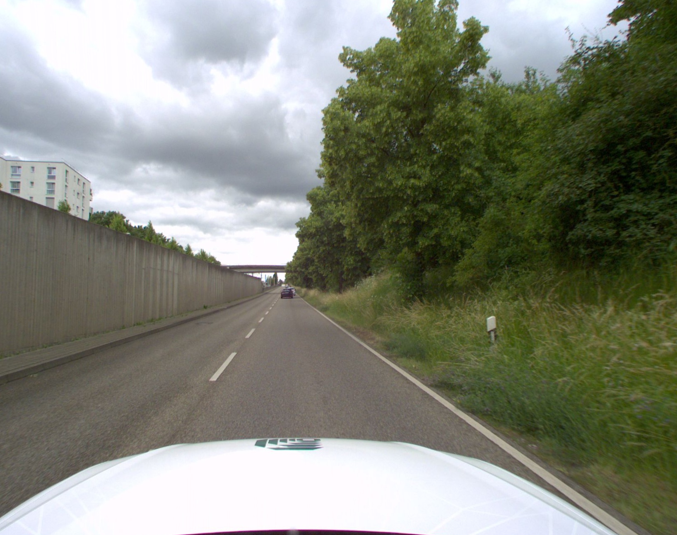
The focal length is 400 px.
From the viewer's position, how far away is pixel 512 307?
8274mm

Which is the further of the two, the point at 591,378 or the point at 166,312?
the point at 166,312

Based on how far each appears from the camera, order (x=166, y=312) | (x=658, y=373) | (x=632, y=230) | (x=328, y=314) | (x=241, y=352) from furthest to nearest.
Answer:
1. (x=328, y=314)
2. (x=166, y=312)
3. (x=241, y=352)
4. (x=632, y=230)
5. (x=658, y=373)

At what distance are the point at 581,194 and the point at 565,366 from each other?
3862 millimetres

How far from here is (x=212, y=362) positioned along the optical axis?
26.7 feet

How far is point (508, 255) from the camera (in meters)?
10.1

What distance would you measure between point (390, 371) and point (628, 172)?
5.06 meters

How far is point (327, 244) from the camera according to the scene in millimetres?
32672

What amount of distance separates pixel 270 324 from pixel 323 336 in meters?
4.53

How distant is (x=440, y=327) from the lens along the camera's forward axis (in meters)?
8.64

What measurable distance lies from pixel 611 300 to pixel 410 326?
14.5ft

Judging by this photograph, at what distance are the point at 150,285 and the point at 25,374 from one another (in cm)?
990

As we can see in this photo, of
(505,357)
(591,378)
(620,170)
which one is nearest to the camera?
(591,378)

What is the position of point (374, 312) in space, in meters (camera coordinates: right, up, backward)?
(1.12, -1.58, -14.17)

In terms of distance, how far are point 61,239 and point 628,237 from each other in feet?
38.3

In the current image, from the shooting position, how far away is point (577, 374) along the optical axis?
4.94 metres

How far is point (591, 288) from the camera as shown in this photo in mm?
7467

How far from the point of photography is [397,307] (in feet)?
46.4

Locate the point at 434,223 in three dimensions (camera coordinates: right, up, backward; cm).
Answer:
(274, 126, -1255)

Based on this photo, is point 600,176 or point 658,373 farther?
point 600,176

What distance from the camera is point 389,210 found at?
14.9 m

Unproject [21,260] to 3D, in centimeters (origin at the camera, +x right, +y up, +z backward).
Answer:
(-688, 15, -780)

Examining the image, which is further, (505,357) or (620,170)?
(620,170)
